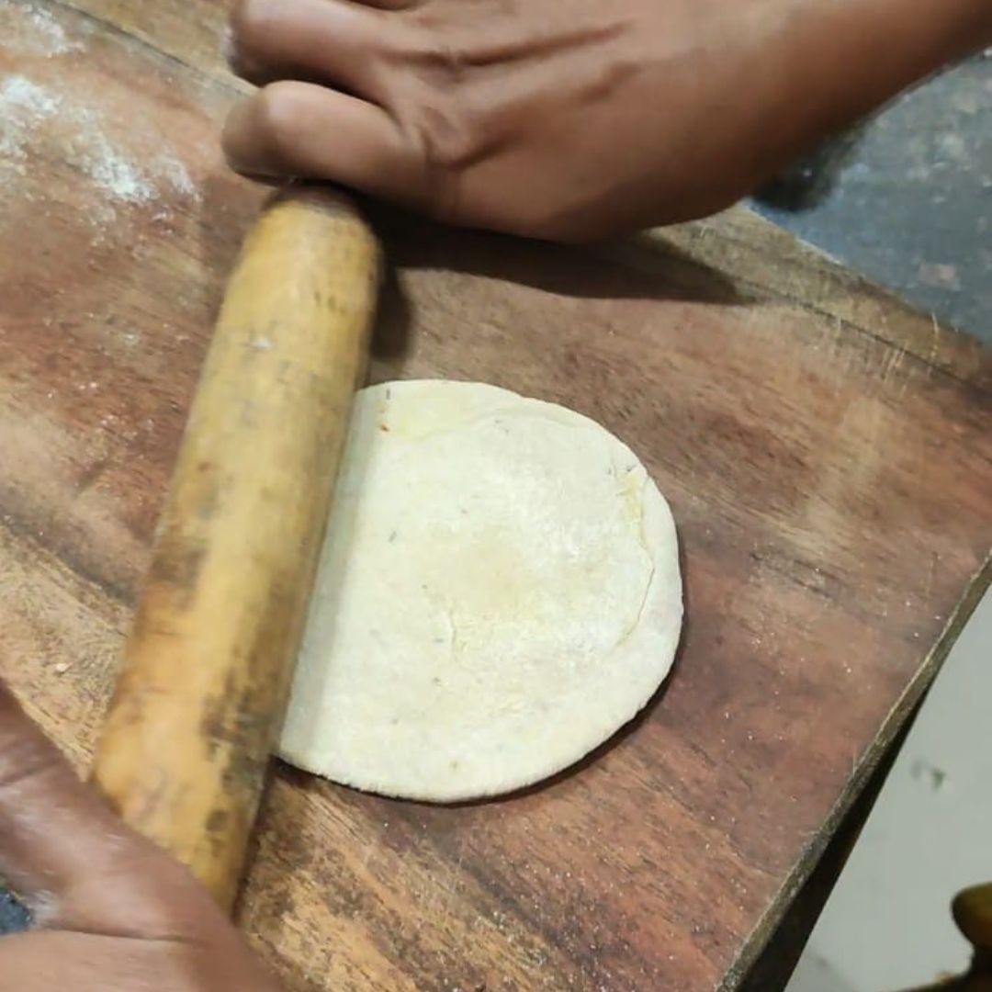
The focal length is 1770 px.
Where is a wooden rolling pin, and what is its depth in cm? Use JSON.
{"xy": [242, 540], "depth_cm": 56.1}
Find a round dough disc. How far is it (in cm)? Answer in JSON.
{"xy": [480, 595], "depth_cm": 59.6}
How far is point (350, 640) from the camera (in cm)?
59.0
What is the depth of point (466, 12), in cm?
66.5
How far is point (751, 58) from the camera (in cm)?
64.1
